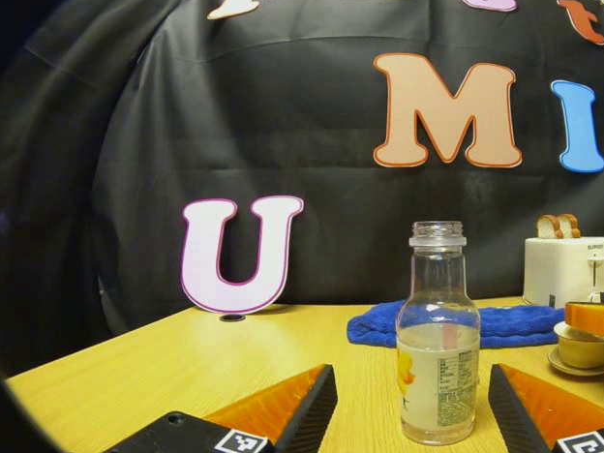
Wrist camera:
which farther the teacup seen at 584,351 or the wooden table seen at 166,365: the wooden table
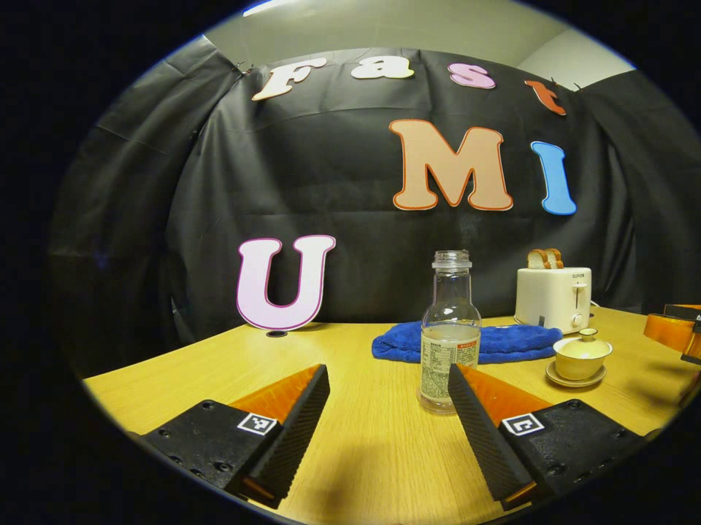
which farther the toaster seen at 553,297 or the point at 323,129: the point at 323,129
